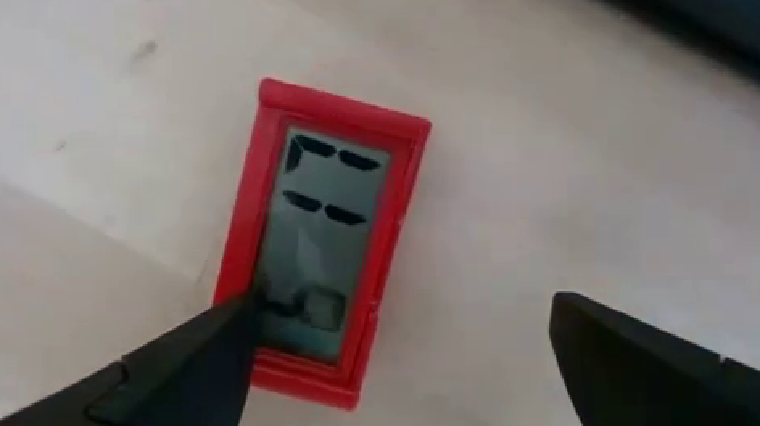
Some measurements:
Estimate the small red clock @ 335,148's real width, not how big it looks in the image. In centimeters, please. 3.3 cm.
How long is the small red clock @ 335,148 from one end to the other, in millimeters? 59 mm.
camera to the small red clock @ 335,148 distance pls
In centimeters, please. 10.3 cm.
